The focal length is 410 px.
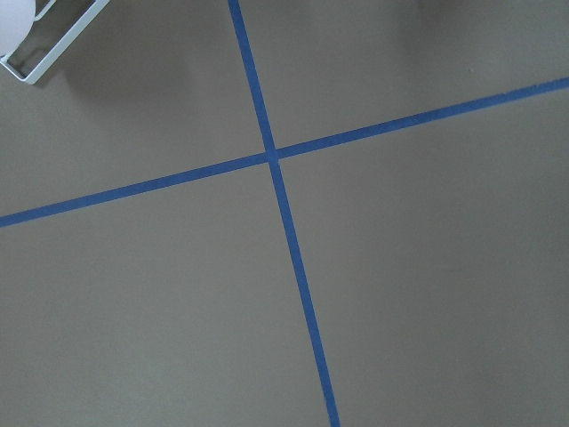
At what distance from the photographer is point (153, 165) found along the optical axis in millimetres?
399

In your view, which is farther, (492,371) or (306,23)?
(492,371)

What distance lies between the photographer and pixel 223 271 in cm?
40.9

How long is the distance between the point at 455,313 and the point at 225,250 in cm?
24.0

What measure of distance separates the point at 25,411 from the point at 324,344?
0.310m

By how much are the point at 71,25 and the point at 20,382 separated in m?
0.352

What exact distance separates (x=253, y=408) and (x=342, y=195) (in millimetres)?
234

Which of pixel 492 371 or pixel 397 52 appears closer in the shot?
pixel 397 52

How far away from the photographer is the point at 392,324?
0.417 m

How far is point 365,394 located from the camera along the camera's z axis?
423 millimetres

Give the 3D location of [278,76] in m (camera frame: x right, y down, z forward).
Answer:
(-0.006, -0.133, 0.394)

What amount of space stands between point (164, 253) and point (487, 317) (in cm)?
33.1

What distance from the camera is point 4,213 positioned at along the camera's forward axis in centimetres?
40.0

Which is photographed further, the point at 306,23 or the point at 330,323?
the point at 330,323

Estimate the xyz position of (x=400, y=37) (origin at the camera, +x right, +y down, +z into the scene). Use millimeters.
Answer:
(110, -169, 393)

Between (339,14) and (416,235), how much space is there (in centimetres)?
22.5

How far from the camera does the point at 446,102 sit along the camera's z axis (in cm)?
39.9

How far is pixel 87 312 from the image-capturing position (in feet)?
1.342

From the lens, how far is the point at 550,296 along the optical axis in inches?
16.43

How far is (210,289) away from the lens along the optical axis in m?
0.410

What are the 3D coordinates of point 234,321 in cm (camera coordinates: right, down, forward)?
(-5.1, 10.6, 41.3)
